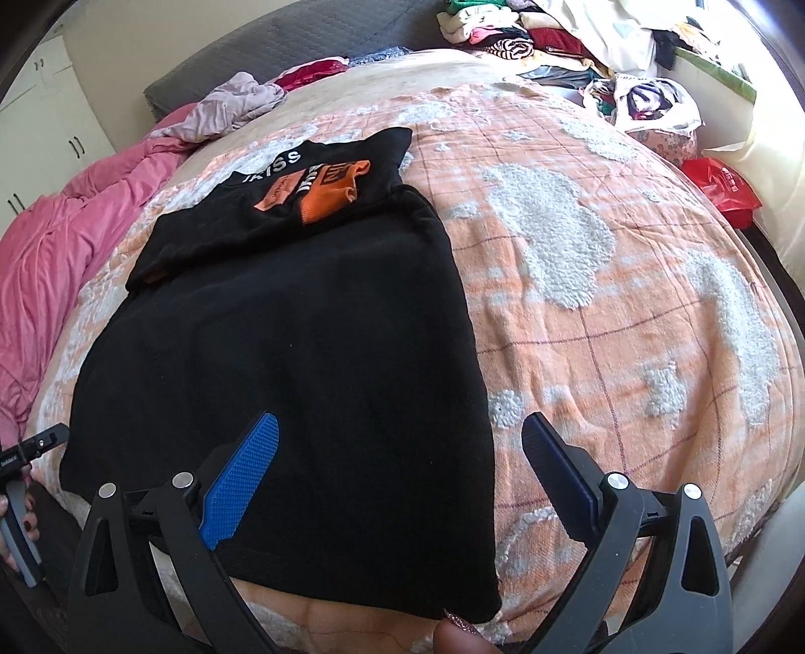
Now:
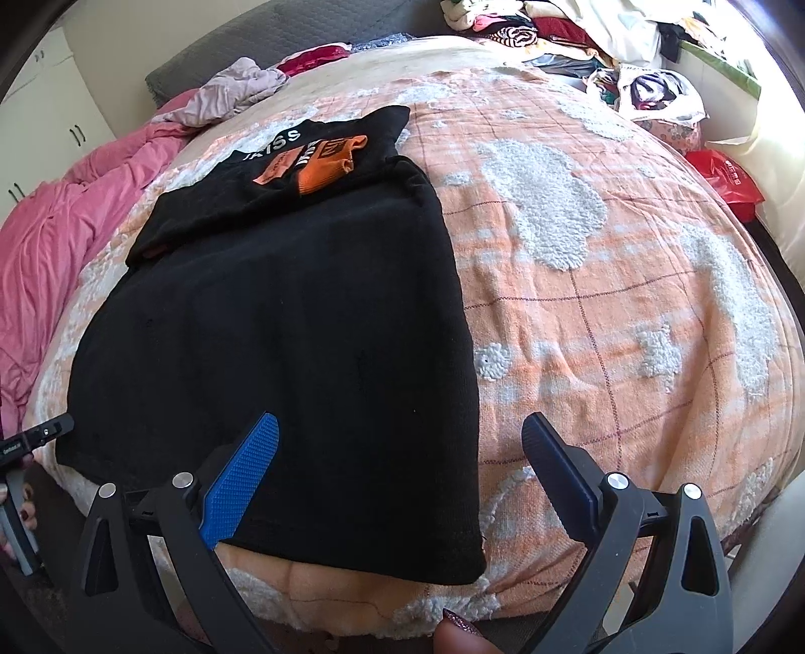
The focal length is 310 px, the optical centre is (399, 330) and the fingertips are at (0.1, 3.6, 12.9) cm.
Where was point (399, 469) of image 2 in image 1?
[416, 514]
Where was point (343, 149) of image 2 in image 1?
[346, 176]
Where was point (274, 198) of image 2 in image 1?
[277, 227]
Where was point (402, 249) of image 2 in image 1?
[413, 292]
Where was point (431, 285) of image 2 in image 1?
[443, 330]
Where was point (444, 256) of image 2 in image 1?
[455, 297]
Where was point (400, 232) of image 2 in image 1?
[409, 271]
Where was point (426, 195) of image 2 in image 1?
[435, 231]
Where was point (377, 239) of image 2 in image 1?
[386, 278]
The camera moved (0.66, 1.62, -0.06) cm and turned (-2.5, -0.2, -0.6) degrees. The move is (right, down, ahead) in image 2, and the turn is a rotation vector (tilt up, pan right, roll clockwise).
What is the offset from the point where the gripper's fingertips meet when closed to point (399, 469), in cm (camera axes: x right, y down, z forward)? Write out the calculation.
In image 1: (416, 514)
Lens distortion: too large to triangulate
Estimated depth ≈ 11.6 cm
Right of the camera ≈ 0.0 cm
Down from the camera ≈ 5.6 cm
From the fingertips = (right, down, depth) - fingertips = (0.0, 5.6, 11.6) - (0.1, 3.6, 12.9) = (-0.1, 2.0, -1.3) cm
Would closing now pinch that exact spot? maybe
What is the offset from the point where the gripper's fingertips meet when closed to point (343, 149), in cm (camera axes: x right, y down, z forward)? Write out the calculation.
In image 1: (346, 176)
Lens distortion: too large to triangulate
Estimated depth ≈ 25.3 cm
Right of the camera ≈ -5.3 cm
Down from the camera ≈ -17.1 cm
From the fingertips = (right, down, depth) - fingertips = (-5.3, -17.1, 25.3) - (0.1, 3.6, 12.9) = (-5.4, -20.7, 12.4) cm
Would closing now pinch that exact spot? no
